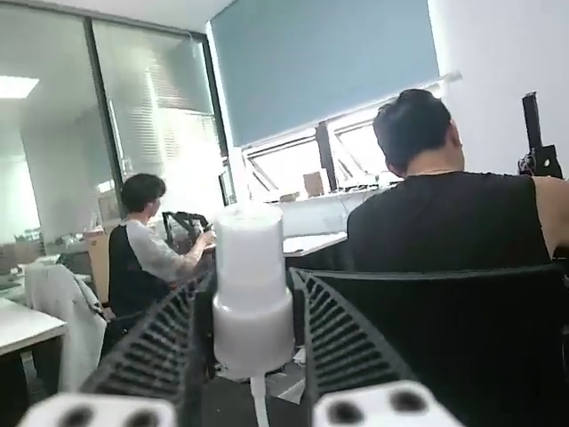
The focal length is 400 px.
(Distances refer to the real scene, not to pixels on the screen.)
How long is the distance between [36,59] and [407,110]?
268.2 cm

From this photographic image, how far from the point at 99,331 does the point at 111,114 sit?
5.575 feet

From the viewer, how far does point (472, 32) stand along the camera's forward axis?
6.602ft

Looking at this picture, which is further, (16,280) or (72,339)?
(16,280)

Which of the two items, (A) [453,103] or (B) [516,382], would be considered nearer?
(B) [516,382]

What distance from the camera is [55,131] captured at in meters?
2.682

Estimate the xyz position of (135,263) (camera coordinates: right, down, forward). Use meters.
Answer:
(-0.723, 0.273, 2.026)

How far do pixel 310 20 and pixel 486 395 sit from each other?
2468 millimetres

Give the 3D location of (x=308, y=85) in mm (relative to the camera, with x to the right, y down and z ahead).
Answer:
(196, -819, 2667)

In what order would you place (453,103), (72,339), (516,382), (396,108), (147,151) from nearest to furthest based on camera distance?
(516,382)
(396,108)
(72,339)
(453,103)
(147,151)

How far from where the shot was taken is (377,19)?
7.564ft

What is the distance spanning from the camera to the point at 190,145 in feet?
10.714

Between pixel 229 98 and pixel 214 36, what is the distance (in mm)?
497

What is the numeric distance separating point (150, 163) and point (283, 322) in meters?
3.128

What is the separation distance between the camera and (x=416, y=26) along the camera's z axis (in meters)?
2.177

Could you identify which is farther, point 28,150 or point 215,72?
point 215,72

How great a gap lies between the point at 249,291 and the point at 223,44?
10.860 ft

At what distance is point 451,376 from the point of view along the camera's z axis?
64.3 cm

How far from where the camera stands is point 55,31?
2.718 metres

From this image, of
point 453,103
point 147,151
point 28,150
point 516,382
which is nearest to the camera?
point 516,382

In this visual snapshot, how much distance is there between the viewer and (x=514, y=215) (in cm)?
70.9

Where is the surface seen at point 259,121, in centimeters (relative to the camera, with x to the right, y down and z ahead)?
(-15.0, -65.5, 299.3)

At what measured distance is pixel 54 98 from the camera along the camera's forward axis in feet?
8.837
